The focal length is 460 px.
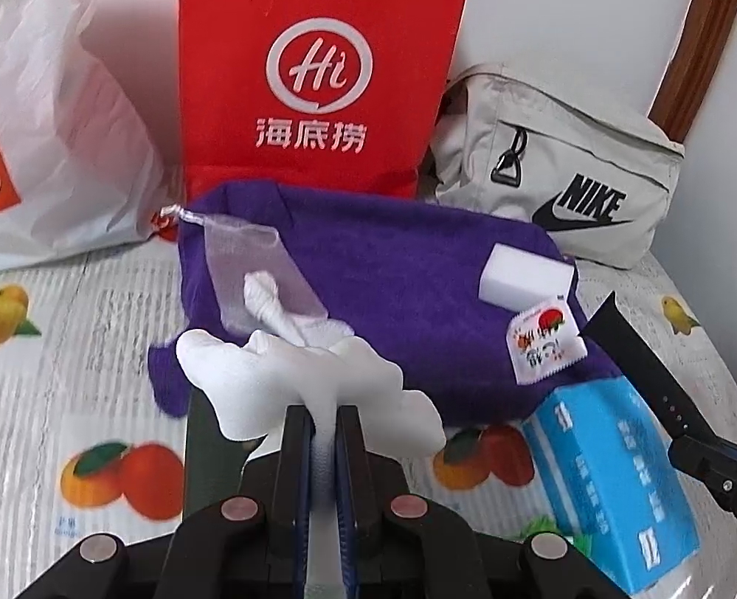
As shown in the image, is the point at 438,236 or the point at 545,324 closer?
the point at 545,324

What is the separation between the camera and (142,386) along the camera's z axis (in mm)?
278

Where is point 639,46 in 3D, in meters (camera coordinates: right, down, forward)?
(0.423, -0.378, 0.520)

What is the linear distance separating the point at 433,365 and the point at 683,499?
225 millimetres

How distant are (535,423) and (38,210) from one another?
0.397 m

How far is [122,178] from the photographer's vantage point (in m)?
0.313

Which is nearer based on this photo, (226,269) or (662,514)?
(662,514)

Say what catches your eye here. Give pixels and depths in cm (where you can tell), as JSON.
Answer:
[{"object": "blue tissue pack", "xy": [613, 485], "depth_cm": 24.5}, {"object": "red paper bag", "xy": [318, 49], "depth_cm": 31.5}, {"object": "beige Nike pouch", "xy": [561, 175], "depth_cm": 43.8}, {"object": "purple towel", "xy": [386, 263], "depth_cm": 41.3}, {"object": "small mesh pouch", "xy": [251, 265]}, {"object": "snack packet", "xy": [541, 345], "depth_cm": 35.3}]

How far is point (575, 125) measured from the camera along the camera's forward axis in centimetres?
42.9

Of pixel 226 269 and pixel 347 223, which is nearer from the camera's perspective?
pixel 226 269

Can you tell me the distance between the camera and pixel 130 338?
0.985ft

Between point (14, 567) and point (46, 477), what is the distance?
6.6 centimetres

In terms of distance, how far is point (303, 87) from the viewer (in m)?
0.338

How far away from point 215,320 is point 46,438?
0.474ft

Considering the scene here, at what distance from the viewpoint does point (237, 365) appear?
0.388 ft

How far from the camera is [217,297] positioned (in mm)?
303

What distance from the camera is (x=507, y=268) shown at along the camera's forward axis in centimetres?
39.3

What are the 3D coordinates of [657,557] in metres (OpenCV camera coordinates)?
(0.191, 0.161, 0.212)
